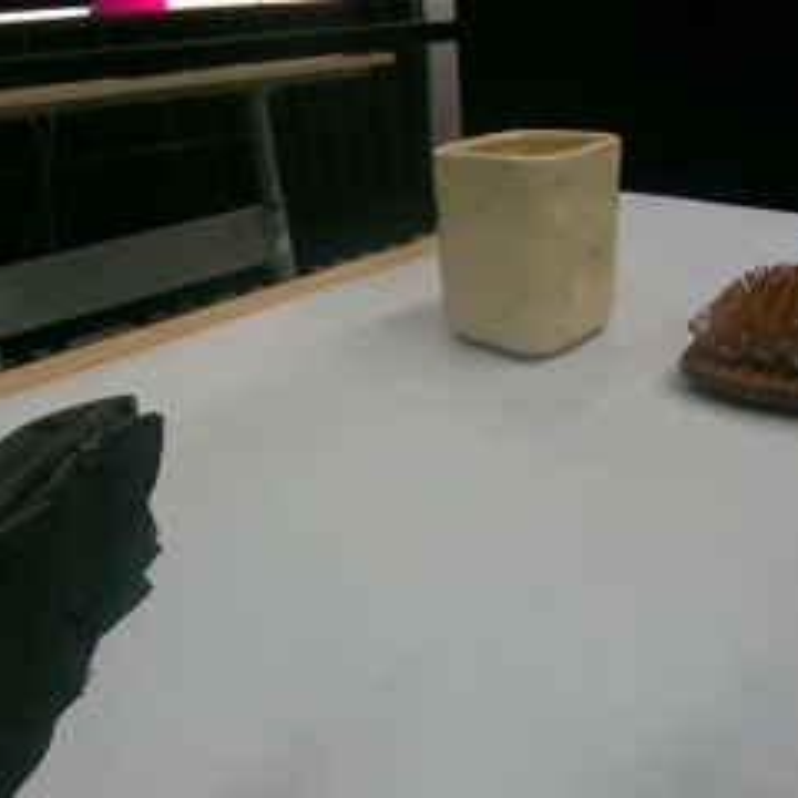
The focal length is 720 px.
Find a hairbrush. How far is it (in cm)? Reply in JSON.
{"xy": [796, 327], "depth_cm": 34.1}
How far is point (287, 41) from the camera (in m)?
1.19
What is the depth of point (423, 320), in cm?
47.1
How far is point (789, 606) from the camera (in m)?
0.23
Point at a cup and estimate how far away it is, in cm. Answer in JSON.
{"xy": [527, 181], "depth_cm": 35.2}
